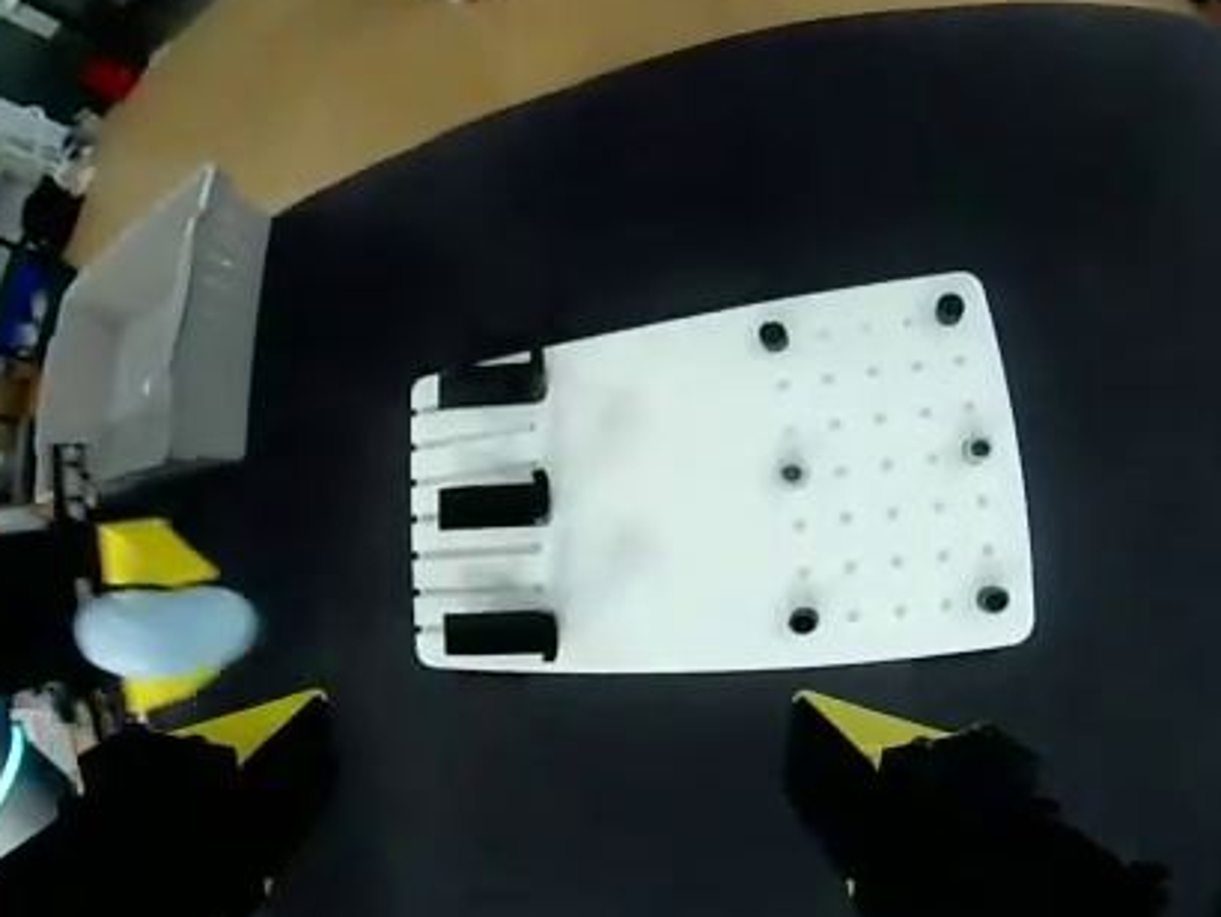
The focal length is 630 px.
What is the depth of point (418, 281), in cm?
36.5
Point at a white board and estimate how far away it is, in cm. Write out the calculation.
Pixel: (674, 561)
Edges: (694, 316), (732, 671)
Span in the image = √((732 - 694)² + (671 - 316)²) = 357 px
Physical span ≈ 16.0 cm
Distance = focal length × physical span / span in the image = 630 × 16.0 / 357 = 28.2 cm
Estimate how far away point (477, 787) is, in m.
0.304
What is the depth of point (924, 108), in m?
0.247
